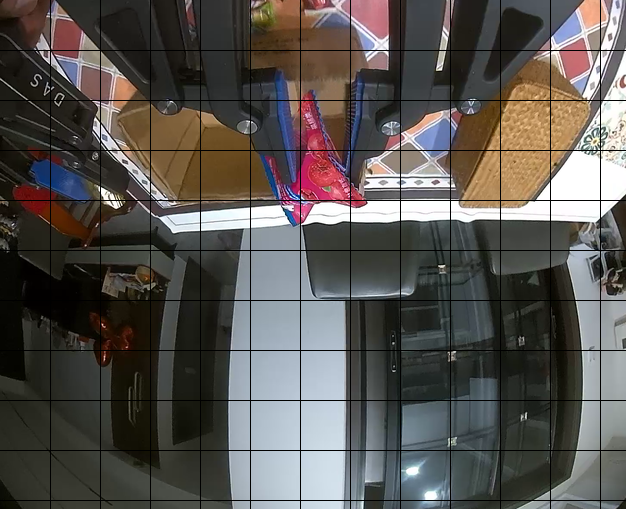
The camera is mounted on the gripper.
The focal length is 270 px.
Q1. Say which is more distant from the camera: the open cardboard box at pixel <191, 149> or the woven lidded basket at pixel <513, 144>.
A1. The open cardboard box

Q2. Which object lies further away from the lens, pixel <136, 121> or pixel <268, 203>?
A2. Pixel <268, 203>

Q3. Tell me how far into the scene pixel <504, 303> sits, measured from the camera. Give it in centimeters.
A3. 133.1 centimeters

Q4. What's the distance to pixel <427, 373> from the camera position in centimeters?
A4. 122.3 centimeters

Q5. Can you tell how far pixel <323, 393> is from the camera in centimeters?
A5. 115.4 centimeters

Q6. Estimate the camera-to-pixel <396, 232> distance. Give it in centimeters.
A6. 86.6 centimeters

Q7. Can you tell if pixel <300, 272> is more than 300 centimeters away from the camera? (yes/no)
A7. No

